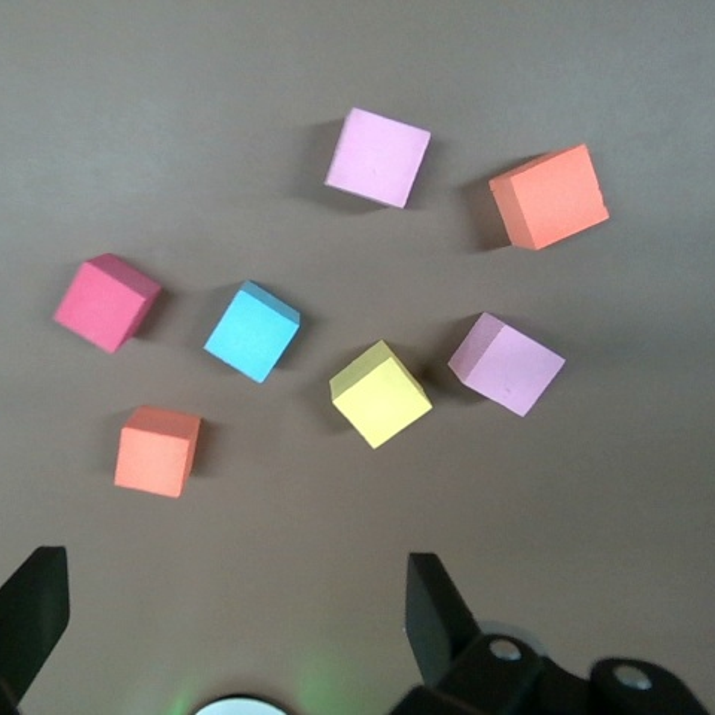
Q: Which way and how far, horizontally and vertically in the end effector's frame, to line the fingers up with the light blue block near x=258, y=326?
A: left 0.4 cm, up 6.5 cm
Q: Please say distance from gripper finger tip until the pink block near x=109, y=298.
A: around 36.8 cm
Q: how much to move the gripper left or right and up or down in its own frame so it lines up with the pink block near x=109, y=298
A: left 13.0 cm, up 8.9 cm
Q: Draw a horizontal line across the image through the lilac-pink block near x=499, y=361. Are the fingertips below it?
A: yes
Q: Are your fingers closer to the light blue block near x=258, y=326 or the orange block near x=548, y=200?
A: the light blue block
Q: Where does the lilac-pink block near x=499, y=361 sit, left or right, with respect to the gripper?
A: right
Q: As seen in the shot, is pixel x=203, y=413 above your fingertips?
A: yes
